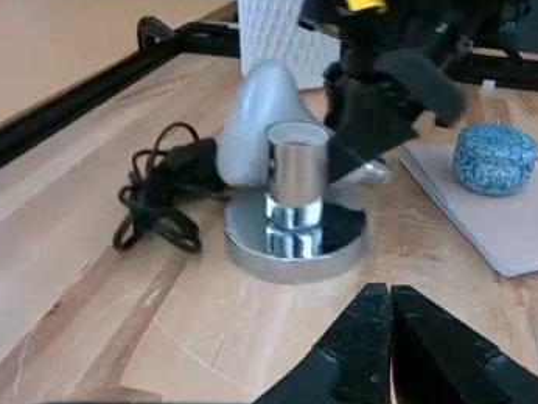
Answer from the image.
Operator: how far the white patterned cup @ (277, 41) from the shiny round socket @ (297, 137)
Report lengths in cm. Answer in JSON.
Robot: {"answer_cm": 28.2}
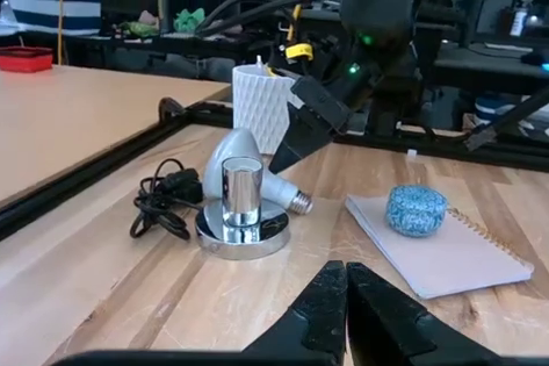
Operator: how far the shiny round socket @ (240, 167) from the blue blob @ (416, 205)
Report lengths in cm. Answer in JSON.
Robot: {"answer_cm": 18.1}
